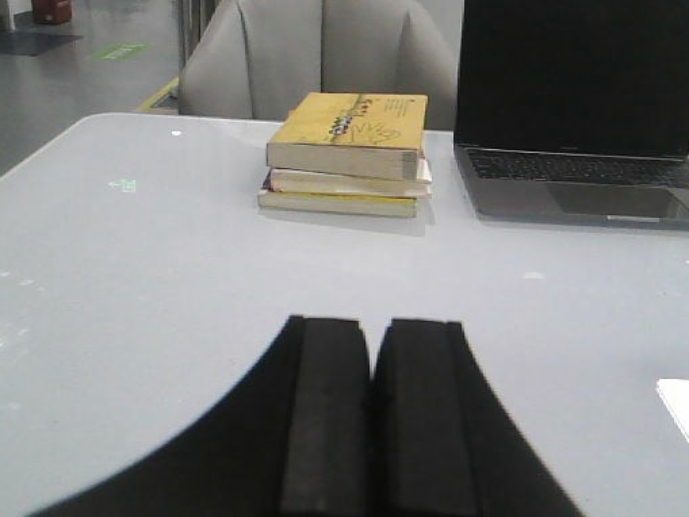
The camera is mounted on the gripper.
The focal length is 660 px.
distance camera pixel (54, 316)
Roughly 0.465 meters.
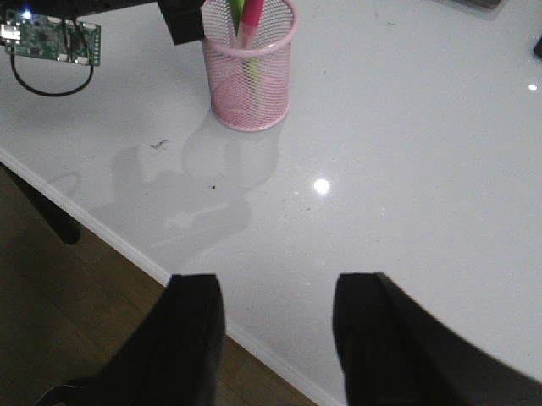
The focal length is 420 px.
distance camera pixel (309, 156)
Roughly 0.397 meters.
